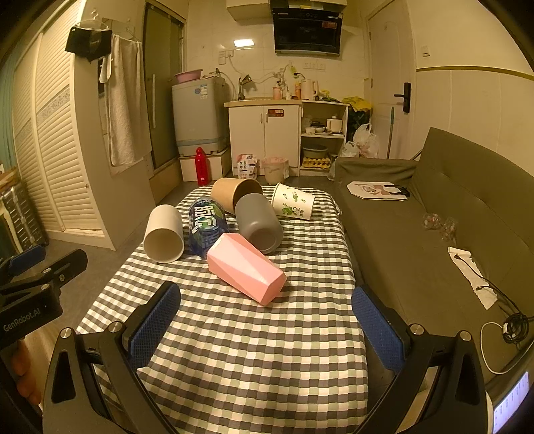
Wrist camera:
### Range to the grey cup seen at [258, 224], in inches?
Around 12.3 in.

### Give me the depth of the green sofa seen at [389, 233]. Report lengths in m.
The green sofa seen at [389, 233] sits about 0.710 m away.

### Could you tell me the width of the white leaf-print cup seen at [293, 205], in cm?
Roughly 8.3 cm.

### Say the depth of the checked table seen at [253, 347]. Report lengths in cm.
Its depth is about 20.2 cm.

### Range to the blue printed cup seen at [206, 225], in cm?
The camera is 30.1 cm from the blue printed cup seen at [206, 225].

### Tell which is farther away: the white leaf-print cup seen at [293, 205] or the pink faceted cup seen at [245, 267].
The white leaf-print cup is farther.

